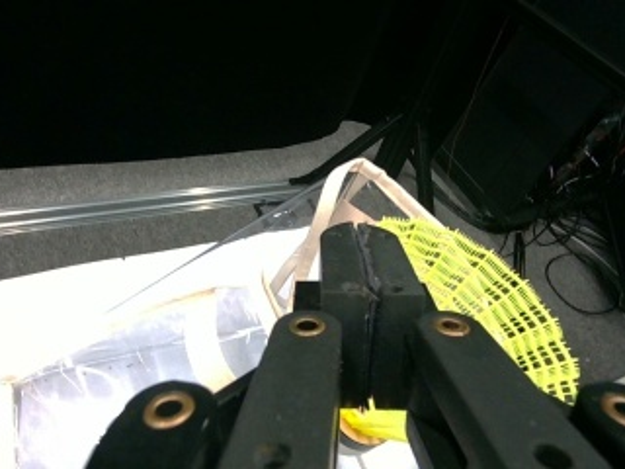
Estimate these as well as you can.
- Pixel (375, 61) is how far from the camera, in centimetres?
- 136.7cm
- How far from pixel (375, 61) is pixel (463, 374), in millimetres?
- 1441mm
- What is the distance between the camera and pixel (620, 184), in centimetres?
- 155.9cm
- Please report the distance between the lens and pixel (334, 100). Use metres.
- 1.358m
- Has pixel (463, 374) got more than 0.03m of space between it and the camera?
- yep
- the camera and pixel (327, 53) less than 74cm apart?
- nope
